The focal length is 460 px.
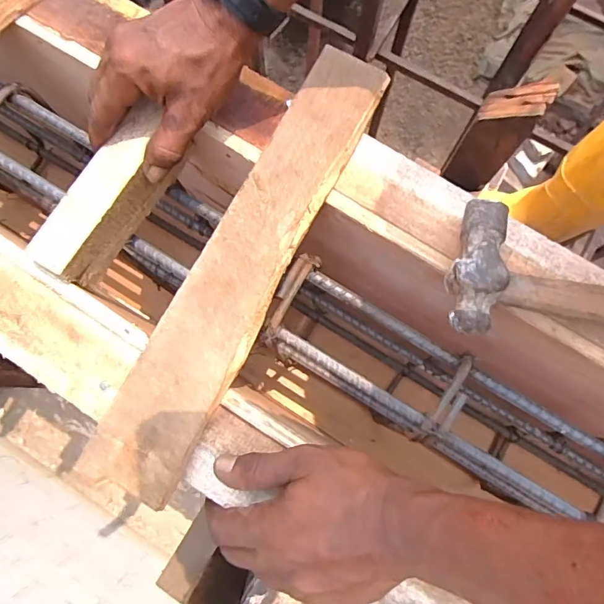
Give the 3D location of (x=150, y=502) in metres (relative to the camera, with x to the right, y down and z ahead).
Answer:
(-0.096, 0.127, 0.294)

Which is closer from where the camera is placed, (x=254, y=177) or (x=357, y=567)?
(x=357, y=567)

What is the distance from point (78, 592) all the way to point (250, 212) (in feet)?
7.98

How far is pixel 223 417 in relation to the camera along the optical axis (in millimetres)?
324

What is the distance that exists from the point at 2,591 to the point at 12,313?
86.08 inches

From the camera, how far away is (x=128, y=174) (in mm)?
347

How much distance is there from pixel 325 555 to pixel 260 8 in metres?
0.34

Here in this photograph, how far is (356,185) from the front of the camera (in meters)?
0.36

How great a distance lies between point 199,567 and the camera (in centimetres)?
67.0

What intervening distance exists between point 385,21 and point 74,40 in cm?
187.1

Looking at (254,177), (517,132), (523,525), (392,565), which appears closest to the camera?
(523,525)

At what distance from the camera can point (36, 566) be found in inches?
83.47

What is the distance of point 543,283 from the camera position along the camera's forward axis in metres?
0.32

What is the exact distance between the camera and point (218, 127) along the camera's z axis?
14.54 inches

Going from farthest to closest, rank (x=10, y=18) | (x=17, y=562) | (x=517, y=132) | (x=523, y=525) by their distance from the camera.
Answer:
(x=17, y=562), (x=517, y=132), (x=10, y=18), (x=523, y=525)

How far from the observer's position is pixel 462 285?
1.032 ft

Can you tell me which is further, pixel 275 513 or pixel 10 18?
pixel 10 18

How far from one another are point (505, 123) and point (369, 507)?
1.521 feet

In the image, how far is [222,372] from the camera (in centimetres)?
31.3

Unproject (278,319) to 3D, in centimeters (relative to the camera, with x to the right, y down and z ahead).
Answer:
(-2.0, 1.5, 38.4)

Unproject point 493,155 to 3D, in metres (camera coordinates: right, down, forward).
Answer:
(0.241, -0.185, 0.582)

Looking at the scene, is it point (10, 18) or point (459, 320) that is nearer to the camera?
point (459, 320)

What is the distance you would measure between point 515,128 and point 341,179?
11.76 inches
